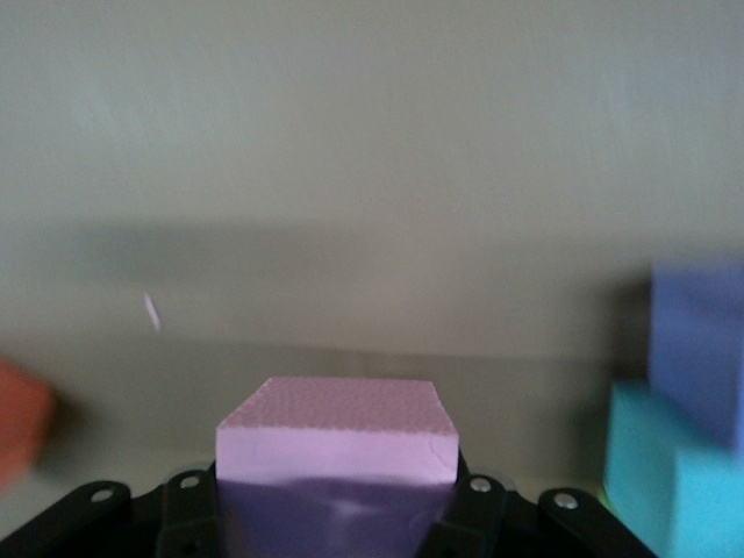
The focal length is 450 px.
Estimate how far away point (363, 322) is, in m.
0.219
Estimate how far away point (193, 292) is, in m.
0.225
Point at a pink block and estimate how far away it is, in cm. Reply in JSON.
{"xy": [337, 465], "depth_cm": 10.9}
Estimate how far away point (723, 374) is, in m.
0.160
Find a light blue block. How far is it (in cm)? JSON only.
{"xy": [672, 483], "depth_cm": 16.3}
